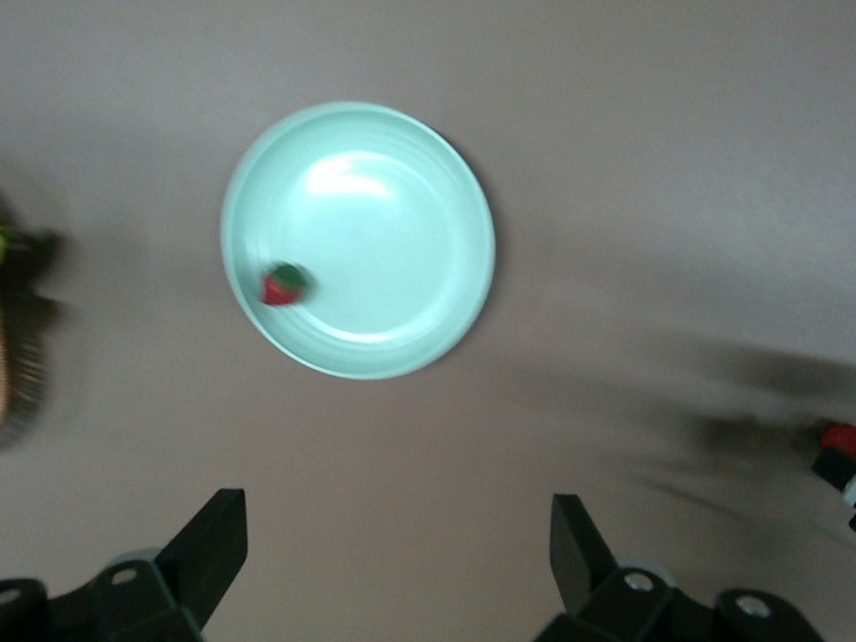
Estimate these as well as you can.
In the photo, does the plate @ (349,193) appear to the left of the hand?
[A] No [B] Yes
[B]

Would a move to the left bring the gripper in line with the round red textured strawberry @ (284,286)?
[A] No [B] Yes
[B]

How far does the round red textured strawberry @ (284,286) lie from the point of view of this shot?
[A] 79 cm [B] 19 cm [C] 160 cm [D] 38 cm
[D]

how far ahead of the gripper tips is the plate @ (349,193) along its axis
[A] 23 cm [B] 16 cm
[A]

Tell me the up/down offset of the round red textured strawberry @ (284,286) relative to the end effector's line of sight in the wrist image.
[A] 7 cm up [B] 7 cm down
[A]

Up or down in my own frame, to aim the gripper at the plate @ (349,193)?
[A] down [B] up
[B]

